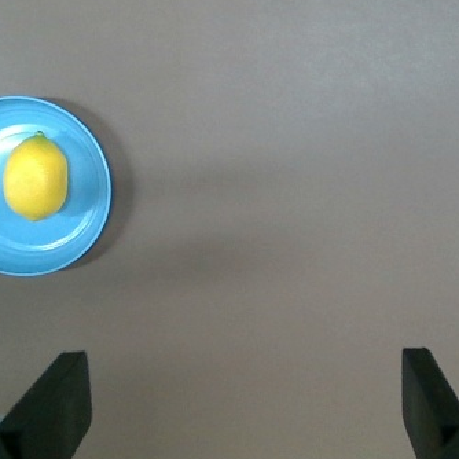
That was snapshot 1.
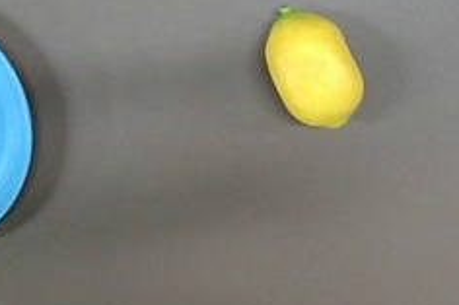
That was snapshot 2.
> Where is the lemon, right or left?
Right
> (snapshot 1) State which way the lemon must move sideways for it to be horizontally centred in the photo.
Right
